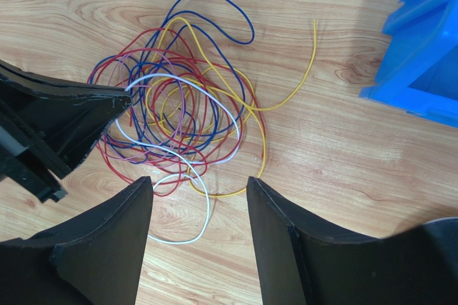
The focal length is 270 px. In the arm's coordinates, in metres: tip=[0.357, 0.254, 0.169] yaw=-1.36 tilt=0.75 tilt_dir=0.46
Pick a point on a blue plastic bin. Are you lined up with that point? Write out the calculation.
Blue plastic bin: pixel (428, 22)
Going straight down, the gripper lands at: (232, 145)
Error right in the picture ≈ 0.132 m
Error up in the picture ≈ 0.092 m
Picture right, in the arm's axes = (cos(yaw), sin(yaw)) = (cos(-1.36), sin(-1.36)) = (0.209, -0.978)
Picture up, in the arm's axes = (-sin(yaw), cos(yaw)) = (0.978, 0.209)
Move = error right × picture right + error up × picture up = 0.132 × (0.209, -0.978) + 0.092 × (0.978, 0.209) = (0.118, -0.110) m
New position = tip + move = (0.357, 0.254) + (0.118, -0.110) = (0.475, 0.144) m
Length of the move = √(0.118² + (-0.110)²) = 0.161 m
Lined up (within 0.02 m)? 0.161 ≥ 0.02, so no
